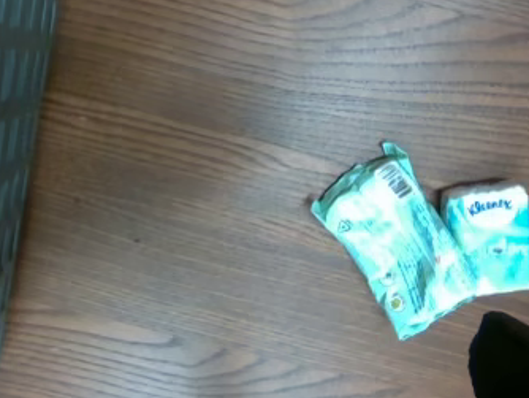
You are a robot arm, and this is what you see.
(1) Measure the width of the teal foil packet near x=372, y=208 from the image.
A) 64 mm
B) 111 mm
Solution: A
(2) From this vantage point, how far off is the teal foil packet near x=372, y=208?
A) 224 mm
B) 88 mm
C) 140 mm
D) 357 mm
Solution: D
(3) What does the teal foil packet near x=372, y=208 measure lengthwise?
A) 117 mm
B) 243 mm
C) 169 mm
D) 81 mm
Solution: A
